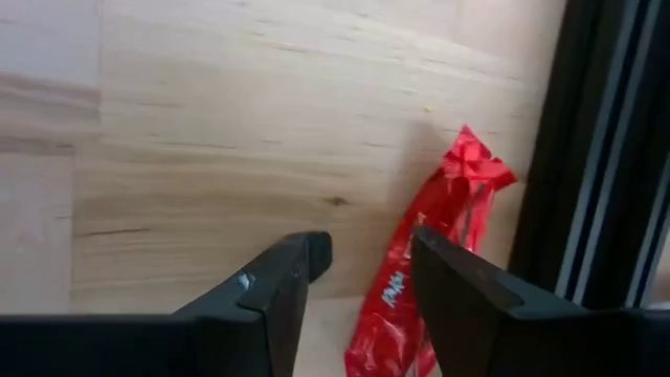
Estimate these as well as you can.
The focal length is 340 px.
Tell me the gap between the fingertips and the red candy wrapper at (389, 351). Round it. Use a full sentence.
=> From the fingertips, the distance to the red candy wrapper at (389, 351) comes to 4 centimetres.
